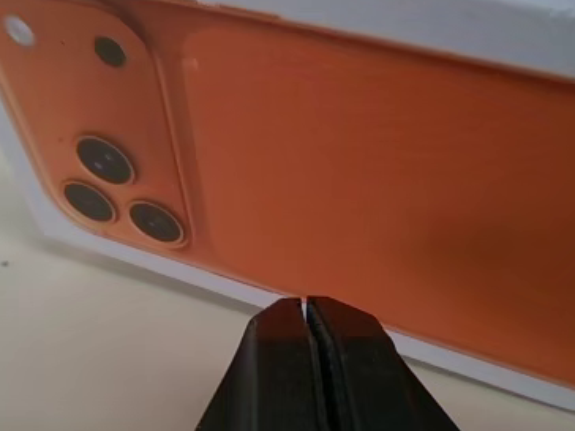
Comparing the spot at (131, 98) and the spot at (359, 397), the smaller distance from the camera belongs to the spot at (359, 397).
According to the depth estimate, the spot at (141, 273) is 7 inches from the camera.
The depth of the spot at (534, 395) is 5 inches.
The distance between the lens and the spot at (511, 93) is 4 inches.
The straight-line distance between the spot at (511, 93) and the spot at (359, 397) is 2 inches.
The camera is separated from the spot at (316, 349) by 3 inches.
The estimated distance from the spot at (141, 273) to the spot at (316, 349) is 4 inches.
